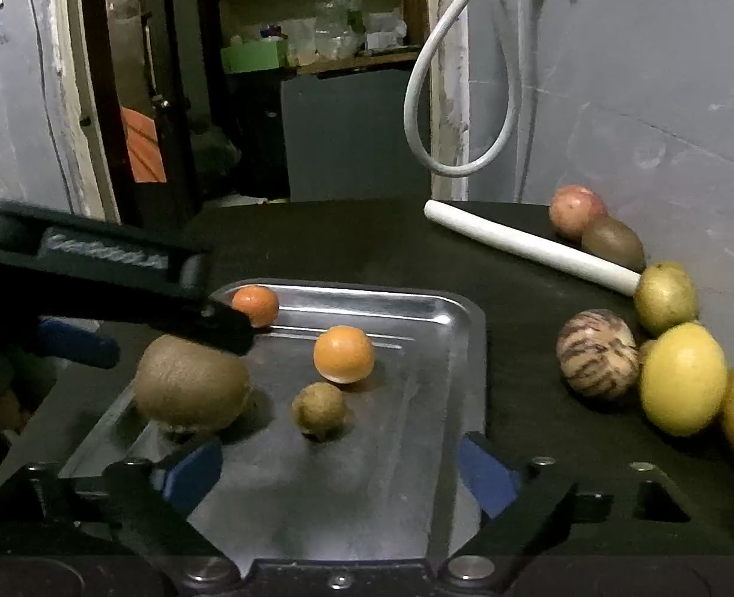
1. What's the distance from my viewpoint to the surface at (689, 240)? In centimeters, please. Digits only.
29.0
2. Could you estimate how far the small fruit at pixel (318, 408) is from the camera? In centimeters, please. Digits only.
22.0
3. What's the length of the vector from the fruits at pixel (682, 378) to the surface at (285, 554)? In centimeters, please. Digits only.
21.5
